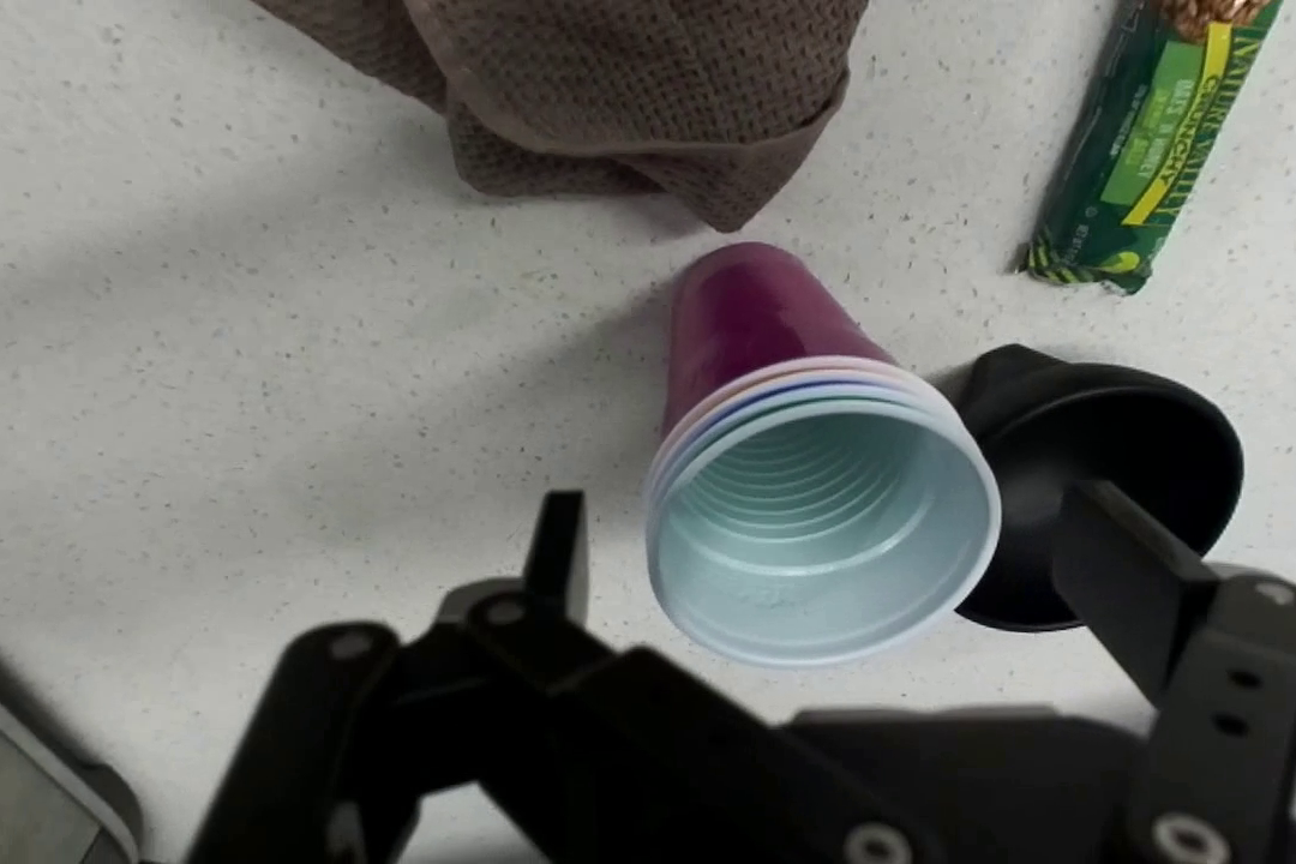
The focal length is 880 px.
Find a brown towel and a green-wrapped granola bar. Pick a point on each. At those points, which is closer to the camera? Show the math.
Brown towel: at (599, 94), depth ≈ 24.5 cm
Green-wrapped granola bar: at (1186, 43), depth ≈ 27.6 cm
Compare the depths: 24.5 < 27.6
Closer: brown towel
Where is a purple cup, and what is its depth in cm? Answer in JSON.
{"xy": [760, 316], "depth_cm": 25.1}
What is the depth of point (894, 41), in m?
0.292
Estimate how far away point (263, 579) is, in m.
0.409
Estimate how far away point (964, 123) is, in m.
0.309
